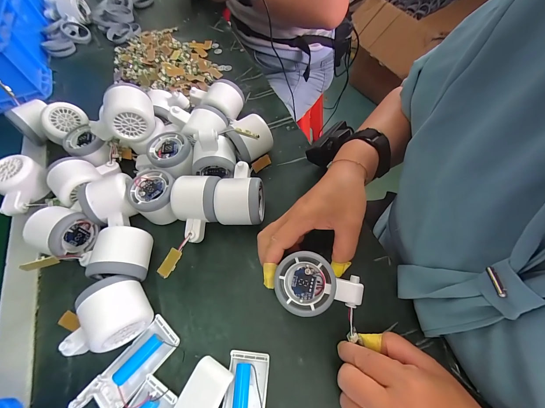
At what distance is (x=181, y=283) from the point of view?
0.970ft

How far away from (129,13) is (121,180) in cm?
56.3

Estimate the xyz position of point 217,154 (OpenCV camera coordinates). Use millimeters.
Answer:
(-72, -65, 317)

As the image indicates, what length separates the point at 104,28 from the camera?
0.585 m

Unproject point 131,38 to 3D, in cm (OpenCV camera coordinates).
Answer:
(-32.2, -37.7, 55.2)

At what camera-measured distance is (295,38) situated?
0.640 m

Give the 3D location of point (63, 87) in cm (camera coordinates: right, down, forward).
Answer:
(-43.4, -24.3, 50.6)

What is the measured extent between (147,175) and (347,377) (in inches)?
12.14

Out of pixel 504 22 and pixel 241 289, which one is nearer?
pixel 504 22

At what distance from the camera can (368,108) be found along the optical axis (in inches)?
48.40

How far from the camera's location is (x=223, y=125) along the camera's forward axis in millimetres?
370

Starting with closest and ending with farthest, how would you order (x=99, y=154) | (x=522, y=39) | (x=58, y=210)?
(x=522, y=39) → (x=58, y=210) → (x=99, y=154)

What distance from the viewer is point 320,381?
244 mm

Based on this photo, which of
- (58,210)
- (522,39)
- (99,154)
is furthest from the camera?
(99,154)

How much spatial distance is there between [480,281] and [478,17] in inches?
9.92

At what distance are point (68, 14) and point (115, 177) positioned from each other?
1.916ft

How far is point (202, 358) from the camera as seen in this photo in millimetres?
256

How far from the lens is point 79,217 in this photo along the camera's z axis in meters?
0.300

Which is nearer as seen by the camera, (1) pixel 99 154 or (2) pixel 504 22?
(2) pixel 504 22

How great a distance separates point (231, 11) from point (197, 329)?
0.759 m

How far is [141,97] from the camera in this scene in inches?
12.78

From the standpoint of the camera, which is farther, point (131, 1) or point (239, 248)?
point (131, 1)

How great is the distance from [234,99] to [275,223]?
0.788 ft
